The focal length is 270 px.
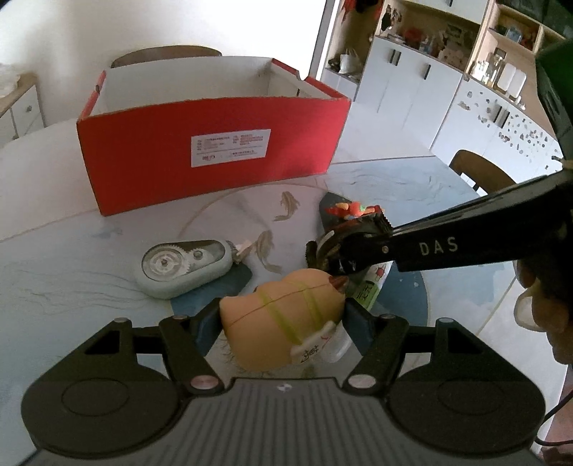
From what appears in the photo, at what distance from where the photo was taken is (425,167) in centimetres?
44.7

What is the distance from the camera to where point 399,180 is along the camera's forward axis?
0.388 metres

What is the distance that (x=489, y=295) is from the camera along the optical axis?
10.06 inches

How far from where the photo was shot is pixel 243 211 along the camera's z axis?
274mm

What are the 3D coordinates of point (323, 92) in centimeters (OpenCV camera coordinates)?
(5.1, -18.5, 30.1)

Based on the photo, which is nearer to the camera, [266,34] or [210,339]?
[210,339]

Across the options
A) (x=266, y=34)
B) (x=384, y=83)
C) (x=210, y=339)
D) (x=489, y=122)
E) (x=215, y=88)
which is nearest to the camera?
(x=210, y=339)

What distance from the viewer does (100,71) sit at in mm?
726

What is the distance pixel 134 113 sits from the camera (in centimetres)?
17.4

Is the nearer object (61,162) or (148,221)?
(148,221)

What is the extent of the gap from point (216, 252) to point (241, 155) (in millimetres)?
109

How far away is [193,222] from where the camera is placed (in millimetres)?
252

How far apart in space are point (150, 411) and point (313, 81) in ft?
1.224

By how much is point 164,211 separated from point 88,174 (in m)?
0.089

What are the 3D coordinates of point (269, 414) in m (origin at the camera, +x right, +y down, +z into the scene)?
(-0.003, 0.038, 0.049)

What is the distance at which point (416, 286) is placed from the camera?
0.808 ft

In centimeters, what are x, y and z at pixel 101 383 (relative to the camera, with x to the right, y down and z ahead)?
(-4.6, 3.7, 4.9)

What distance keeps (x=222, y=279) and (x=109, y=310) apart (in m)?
0.100

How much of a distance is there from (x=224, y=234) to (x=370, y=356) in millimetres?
199

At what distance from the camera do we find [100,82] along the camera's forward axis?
23.2cm

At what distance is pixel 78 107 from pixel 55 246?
3.349 ft

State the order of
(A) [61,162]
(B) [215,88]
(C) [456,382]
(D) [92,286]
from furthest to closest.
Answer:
1. (B) [215,88]
2. (A) [61,162]
3. (D) [92,286]
4. (C) [456,382]

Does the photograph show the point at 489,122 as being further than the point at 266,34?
Yes
